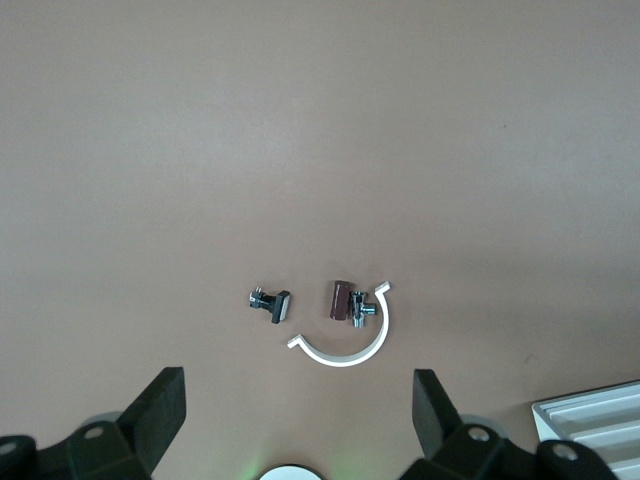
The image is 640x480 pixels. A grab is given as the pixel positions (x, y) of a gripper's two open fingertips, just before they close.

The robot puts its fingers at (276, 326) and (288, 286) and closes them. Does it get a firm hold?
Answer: Yes

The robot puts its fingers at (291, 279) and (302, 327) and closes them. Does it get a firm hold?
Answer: No

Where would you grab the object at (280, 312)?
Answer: [[268, 322], [284, 285]]

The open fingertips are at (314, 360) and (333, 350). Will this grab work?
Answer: Yes

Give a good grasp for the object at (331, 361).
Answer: [[356, 367], [357, 344]]

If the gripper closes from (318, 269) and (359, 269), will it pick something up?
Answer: No

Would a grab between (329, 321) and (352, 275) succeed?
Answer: Yes

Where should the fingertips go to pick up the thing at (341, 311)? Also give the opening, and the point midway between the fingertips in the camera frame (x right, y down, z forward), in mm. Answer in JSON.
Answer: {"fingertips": [[327, 298], [377, 317]], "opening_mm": 89, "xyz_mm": [50, 107, 653]}

